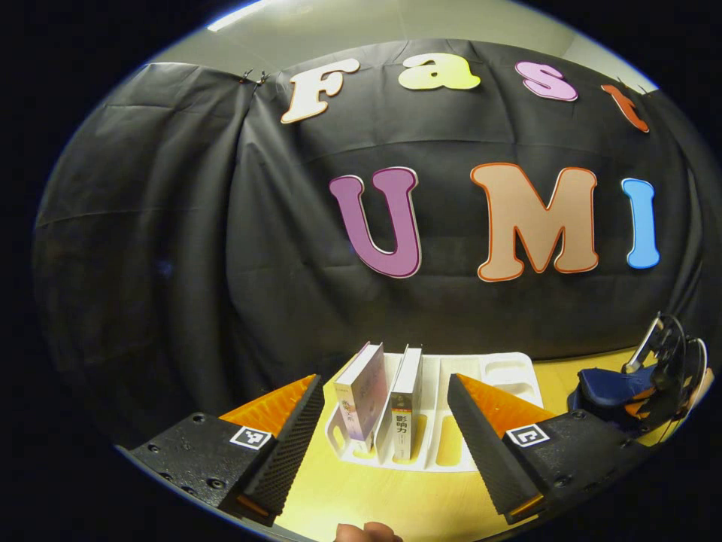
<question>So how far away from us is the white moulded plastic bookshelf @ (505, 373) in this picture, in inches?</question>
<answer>Depth: 14.0 inches.</answer>
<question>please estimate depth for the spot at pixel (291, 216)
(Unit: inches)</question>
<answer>Close to 27.9 inches.</answer>
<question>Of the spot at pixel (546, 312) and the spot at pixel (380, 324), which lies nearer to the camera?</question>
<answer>The spot at pixel (546, 312) is closer.</answer>
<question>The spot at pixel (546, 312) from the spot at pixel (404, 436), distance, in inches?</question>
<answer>I get 20.1 inches.</answer>
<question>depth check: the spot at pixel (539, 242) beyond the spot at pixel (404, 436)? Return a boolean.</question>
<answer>True</answer>
